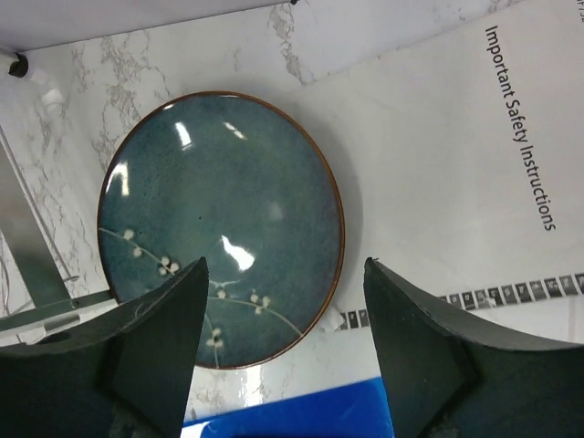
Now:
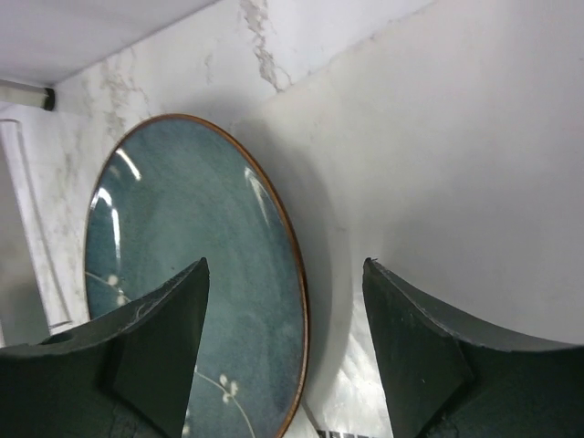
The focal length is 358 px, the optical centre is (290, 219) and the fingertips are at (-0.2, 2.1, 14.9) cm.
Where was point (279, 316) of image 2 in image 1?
[312, 237]
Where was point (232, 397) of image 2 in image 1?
[264, 308]
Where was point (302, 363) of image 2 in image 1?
[338, 263]
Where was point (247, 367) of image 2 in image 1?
[279, 282]
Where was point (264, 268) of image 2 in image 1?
[298, 206]
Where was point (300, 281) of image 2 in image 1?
[338, 206]
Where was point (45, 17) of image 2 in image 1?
out of view
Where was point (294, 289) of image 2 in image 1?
[330, 215]
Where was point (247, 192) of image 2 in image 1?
[287, 152]
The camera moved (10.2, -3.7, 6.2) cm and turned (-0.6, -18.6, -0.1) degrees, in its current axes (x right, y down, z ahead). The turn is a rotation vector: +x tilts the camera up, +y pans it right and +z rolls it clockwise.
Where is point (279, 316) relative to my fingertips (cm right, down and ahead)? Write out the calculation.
Same point in image 1: (312, 237)
Lens distortion: small
With the camera's turn undone = (312, 237) rotated by (0.6, 18.6, 0.1) degrees = (435, 235)
Parallax in x = 435 - 279 = 156 px
Pixels from centre = 435 - 290 = 145 px
Depth = (focal length · move right - pixels from centre · move ahead) / parallax = (358 · 10.2 - 145 · 6.2) / 156 = (3651.6 - 899) / 156 = 2752.6 / 156 = 17.6 cm
Right of the camera = (x - centre x) · depth / focal length = (279 - 290) · 17.6 / 358 = -0.5 cm
Down from the camera = (y - centre y) · depth / focal length = (316 - 219) · 17.6 / 358 = 4.8 cm
Offset = (right, down, depth) - fingertips = (-0.5, 4.8, 17.6) - (-0.2, 2.1, 14.9) = (-0.3, 2.7, 2.7) cm
Between the fingers? no
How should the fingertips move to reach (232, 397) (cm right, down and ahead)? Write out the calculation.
Same point in image 1: (264, 308)
Lens distortion: small
With the camera's turn undone = (264, 308) rotated by (0.6, 18.6, 0.1) degrees = (382, 307)
Parallax in x = 382 - 232 = 150 px
Pixels from centre = 382 - 290 = 92 px
Depth = (focal length · move right - pixels from centre · move ahead) / parallax = (358 · 10.2 - 92 · 6.2) / 150 = (3651.6 - 570.4) / 150 = 3081.2 / 150 = 20.5 cm
Right of the camera = (x - centre x) · depth / focal length = (232 - 290) · 20.5 / 358 = -3.3 cm
Down from the camera = (y - centre y) · depth / focal length = (397 - 219) · 20.5 / 358 = 10.2 cm
Offset = (right, down, depth) - fingertips = (-3.3, 10.2, 20.5) - (-0.2, 2.1, 14.9) = (-3.1, 8.1, 5.6) cm
Between the fingers? no
